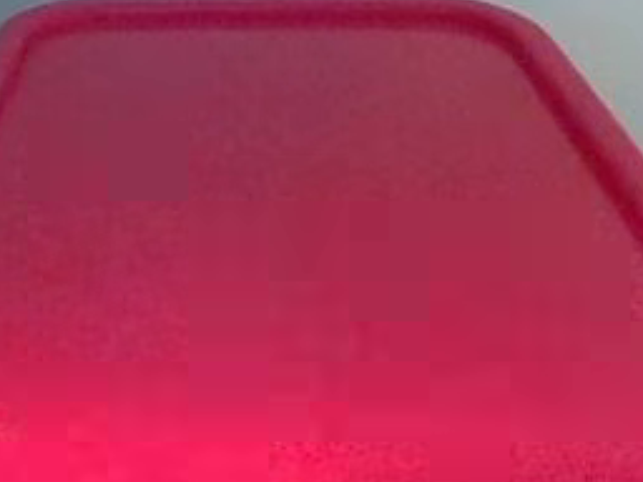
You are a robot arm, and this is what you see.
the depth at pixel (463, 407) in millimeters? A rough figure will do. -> That's 62 millimeters.
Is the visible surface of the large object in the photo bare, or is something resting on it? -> The visible surface is bare.
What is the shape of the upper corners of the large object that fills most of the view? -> The upper corners are rounded.
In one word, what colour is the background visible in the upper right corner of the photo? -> Grey.
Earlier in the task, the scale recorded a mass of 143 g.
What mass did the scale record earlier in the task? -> The scale recorded a mass of 143 g.
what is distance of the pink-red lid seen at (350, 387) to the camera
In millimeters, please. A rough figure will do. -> The camera is 63 millimeters from the pink-red lid seen at (350, 387).
